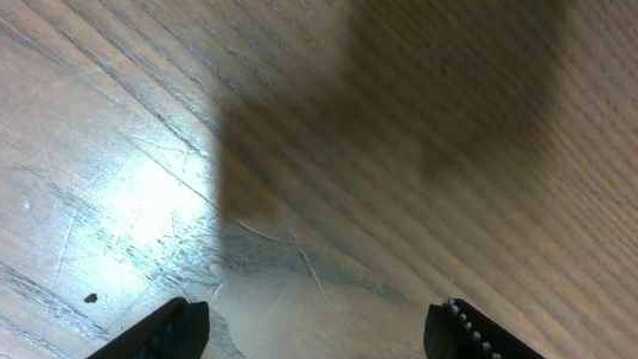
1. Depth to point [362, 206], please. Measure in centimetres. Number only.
13.5
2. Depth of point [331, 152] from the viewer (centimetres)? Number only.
12.9
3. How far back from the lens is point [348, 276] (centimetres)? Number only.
14.1
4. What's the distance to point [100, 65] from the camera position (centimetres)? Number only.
11.4
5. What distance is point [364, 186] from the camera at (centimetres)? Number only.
13.3
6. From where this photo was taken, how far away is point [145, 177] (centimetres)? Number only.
12.4
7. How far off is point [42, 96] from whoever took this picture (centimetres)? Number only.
11.5
